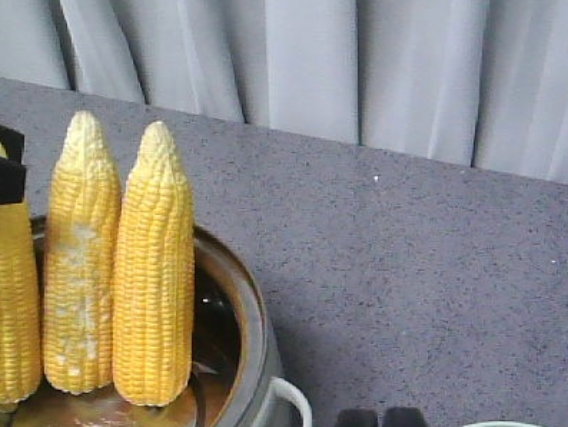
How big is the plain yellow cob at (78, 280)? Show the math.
Actual size ≈ 18.0 cm
Opposite edges: (73, 393), (87, 112)
Apparent size = √((87 − 73)² + (393 − 112)²) = 281 px
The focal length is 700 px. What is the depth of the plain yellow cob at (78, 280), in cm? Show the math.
Distance from the camera = focal length × actual size / apparent size = 700 × 18.0 / 281 = 44.8 cm
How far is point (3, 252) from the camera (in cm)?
42.0
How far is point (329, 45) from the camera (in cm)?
66.9
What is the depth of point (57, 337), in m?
0.454
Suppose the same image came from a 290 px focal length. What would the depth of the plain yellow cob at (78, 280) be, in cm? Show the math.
Distance from the camera = focal length × actual size / apparent size = 290 × 18.0 / 281 = 18.6 cm
